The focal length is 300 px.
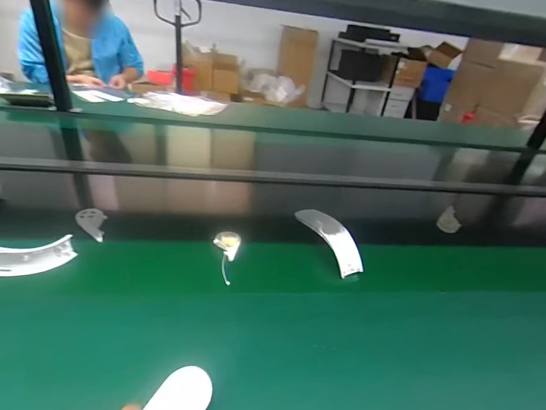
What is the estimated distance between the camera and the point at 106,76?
1.50m

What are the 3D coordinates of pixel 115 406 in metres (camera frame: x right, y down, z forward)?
(-0.256, 0.326, 0.494)

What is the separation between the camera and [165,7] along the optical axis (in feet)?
7.83

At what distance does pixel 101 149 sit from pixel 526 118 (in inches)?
89.97

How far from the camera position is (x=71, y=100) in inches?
41.83

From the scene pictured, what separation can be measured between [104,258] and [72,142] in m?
0.83

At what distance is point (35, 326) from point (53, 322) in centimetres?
2.3

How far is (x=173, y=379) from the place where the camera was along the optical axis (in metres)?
0.32

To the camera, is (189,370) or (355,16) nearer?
(189,370)

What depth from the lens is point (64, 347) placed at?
48.4cm

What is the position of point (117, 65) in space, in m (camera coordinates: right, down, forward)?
(-0.780, -0.702, 1.531)

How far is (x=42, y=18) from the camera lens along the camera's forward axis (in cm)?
92.0

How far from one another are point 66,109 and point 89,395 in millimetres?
963

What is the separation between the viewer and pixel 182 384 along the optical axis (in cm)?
32.0

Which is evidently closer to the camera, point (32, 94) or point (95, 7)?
point (32, 94)

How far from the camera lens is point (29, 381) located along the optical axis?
43.9 cm

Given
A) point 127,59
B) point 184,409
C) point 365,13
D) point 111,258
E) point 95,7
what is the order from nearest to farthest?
point 184,409, point 111,258, point 365,13, point 95,7, point 127,59

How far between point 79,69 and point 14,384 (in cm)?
147.7

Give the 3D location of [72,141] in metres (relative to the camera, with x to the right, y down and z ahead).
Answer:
(-0.771, -0.244, 1.172)

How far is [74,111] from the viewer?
1.08 m

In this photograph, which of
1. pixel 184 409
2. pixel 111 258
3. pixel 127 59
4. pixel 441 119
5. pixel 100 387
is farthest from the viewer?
pixel 441 119

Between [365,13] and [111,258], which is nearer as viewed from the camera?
[111,258]

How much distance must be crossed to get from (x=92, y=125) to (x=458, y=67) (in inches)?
99.46
